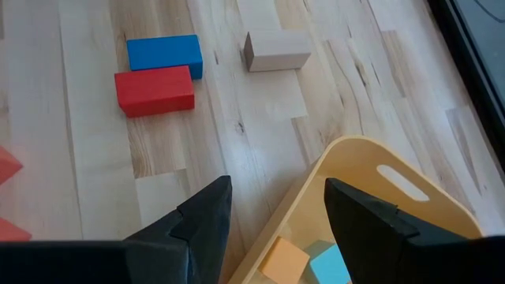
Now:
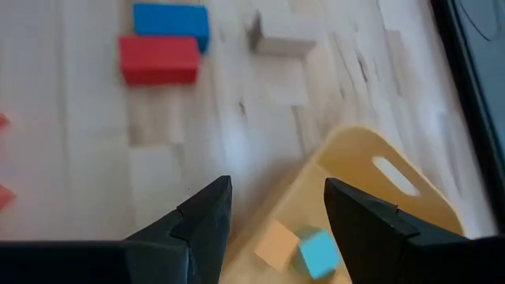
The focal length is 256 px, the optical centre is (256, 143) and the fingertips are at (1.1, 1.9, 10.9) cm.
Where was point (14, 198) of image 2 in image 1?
[30, 236]
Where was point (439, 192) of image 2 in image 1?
[448, 196]
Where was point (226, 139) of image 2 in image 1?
[228, 159]
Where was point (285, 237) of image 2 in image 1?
[294, 255]
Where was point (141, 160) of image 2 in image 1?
[147, 189]
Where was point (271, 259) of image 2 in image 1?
[280, 280]
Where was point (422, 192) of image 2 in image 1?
[431, 196]
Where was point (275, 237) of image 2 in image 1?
[283, 254]
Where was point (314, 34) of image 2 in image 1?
[307, 46]
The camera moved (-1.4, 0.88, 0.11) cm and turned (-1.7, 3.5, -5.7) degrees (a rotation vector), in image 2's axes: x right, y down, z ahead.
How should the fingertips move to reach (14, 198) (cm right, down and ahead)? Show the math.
Same point in image 1: (30, 236)
Lens distortion: small
Without the rotation = (30, 236) rotated by (1.7, -3.5, 5.7) degrees = (-5, 208)
Shift in x = -5 - 14 = -19 px
Pixels from centre = -5 - 256 = -261 px
Depth = (focal length * move right - pixels from centre * move ahead) / shift = (256 * (-1.4) - (-261) * 0.11) / (-19) = (-358.4 - (-28.71)) / (-19) = -329.69 / (-19) = 17.4 cm
Right of the camera ≈ -16.7 cm
Down from the camera ≈ 3.7 cm
From the fingertips = (right, down, depth) - fingertips = (-16.7, 3.7, 17.4) - (1.1, 1.9, 10.9) = (-17.8, 1.8, 6.5) cm
Is that point where the fingertips would close? no
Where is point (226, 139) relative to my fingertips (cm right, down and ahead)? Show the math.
Same point in image 1: (228, 159)
Lens distortion: small
Without the rotation = (228, 159) rotated by (1.7, -3.5, 5.7) degrees = (211, 148)
Shift in x = 211 - 226 = -15 px
Pixels from centre = 211 - 256 = -45 px
Depth = (focal length * move right - pixels from centre * move ahead) / shift = (256 * (-1.4) - (-45) * 0.11) / (-15) = (-358.4 - (-4.95)) / (-15) = -353.45 / (-15) = 23.6 cm
Right of the camera = (x - centre x) * depth / focal length = (226 - 256) * 23.6 / 256 = -2.8 cm
Down from the camera = (y - centre y) * depth / focal length = (139 - 143) * 23.6 / 256 = -0.4 cm
From the fingertips = (right, down, depth) - fingertips = (-2.8, -0.4, 23.6) - (1.1, 1.9, 10.9) = (-3.9, -2.3, 12.7) cm
Is that point where the fingertips would close? no
